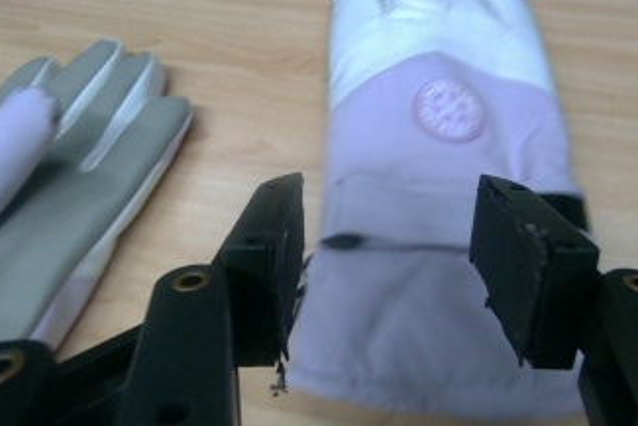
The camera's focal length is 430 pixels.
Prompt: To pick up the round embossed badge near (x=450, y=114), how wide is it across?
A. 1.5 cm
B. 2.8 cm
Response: B

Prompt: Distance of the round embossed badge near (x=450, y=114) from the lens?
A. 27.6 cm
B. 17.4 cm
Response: B

